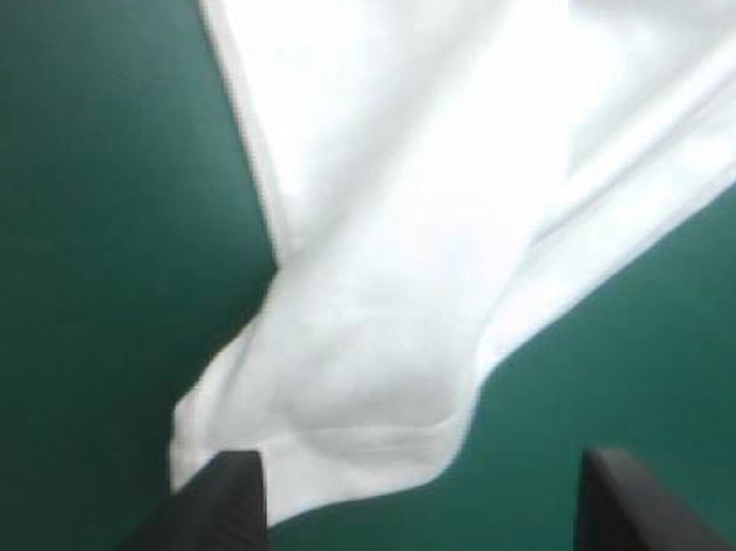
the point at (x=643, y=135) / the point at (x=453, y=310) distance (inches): 2.7
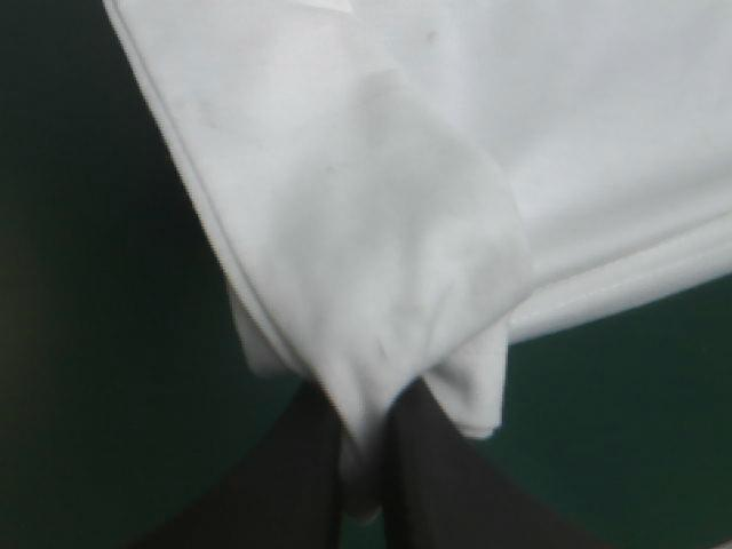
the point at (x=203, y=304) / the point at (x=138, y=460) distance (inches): 2.7
